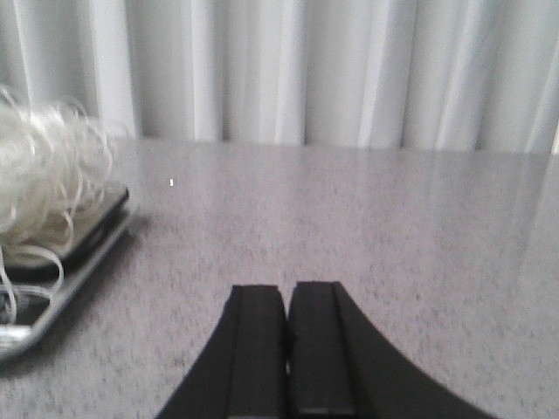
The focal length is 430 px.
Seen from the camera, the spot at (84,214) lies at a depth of thirty-three centimetres.
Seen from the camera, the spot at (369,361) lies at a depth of eight centimetres.
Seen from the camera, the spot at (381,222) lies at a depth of forty-three centimetres.
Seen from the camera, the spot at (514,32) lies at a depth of sixty-four centimetres.
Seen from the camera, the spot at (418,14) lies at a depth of sixty-four centimetres.
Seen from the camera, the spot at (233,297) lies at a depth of ten centimetres.
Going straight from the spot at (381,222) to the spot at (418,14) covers thirty-eight centimetres.
